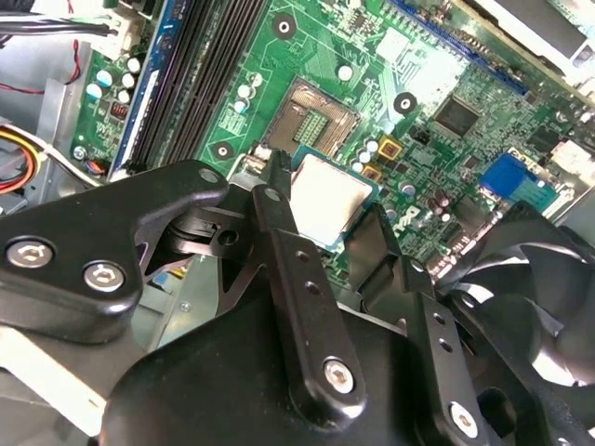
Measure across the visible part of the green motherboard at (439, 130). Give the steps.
Actual span: about 18.7 cm
Edges: (248, 47), (580, 192)
Span in pixels = sqrt((580 - 248)^2 + (192 - 47)^2) = 362 px
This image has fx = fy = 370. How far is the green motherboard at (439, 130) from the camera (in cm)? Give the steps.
Distance from the camera = focal length * actual span / span in pixels = 370 * 18.7 / 362 = 19.1 cm
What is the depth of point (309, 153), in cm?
14.0
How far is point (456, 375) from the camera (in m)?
0.08
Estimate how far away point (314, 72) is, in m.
0.19
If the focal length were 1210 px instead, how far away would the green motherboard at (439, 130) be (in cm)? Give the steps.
Distance from the camera = focal length * actual span / span in pixels = 1210 * 18.7 / 362 = 62.5 cm
